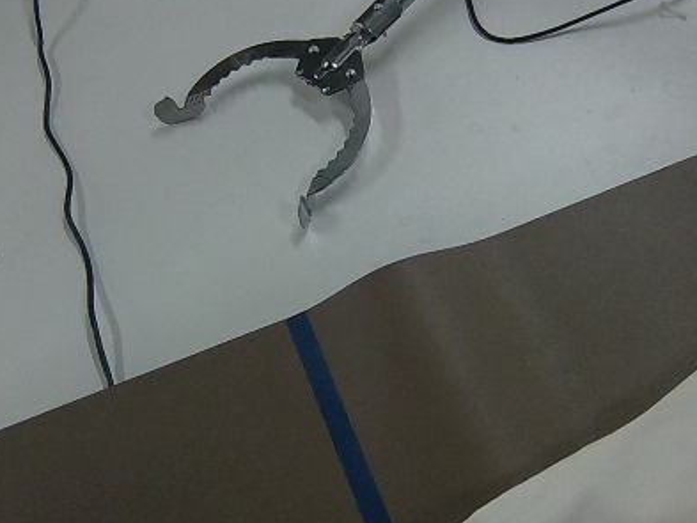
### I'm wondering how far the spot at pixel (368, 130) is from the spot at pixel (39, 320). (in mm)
roughly 239 mm

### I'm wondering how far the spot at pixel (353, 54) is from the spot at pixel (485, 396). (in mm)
roughly 302 mm

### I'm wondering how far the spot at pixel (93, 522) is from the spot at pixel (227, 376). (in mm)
roughly 80 mm

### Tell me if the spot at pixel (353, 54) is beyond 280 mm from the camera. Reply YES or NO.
YES

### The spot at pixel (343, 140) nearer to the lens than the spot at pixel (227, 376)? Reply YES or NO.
NO

